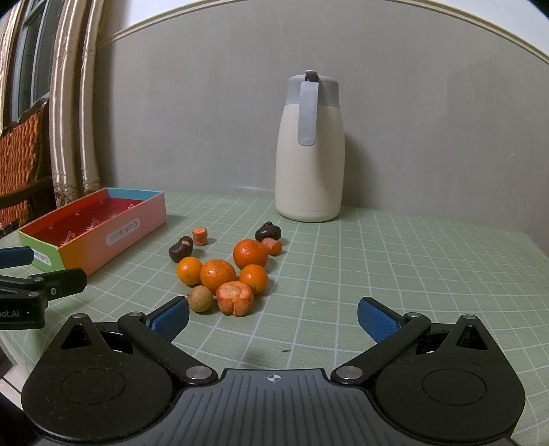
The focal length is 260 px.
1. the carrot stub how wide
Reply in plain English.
About 1.4 in across.
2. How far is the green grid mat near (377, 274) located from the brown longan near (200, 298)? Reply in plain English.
Somewhere around 8.6 in.
